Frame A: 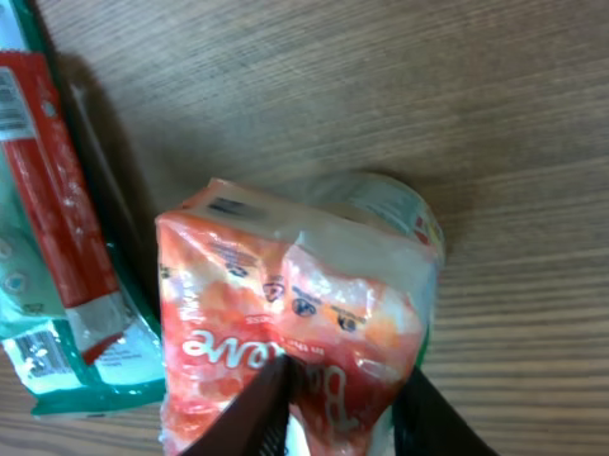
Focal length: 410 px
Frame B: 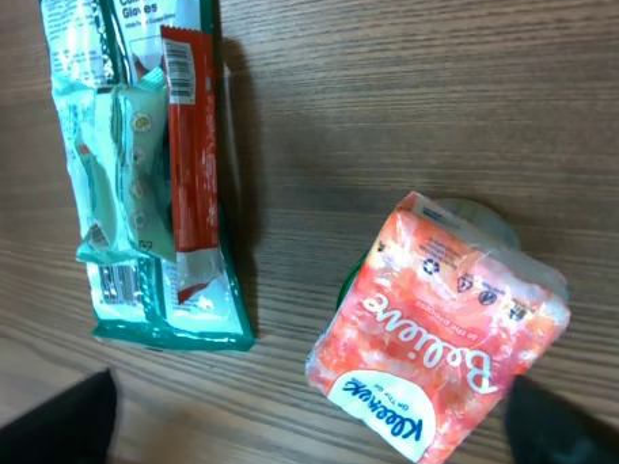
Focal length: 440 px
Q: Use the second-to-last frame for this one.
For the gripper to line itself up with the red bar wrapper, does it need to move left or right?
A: left
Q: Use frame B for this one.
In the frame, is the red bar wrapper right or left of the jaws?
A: left
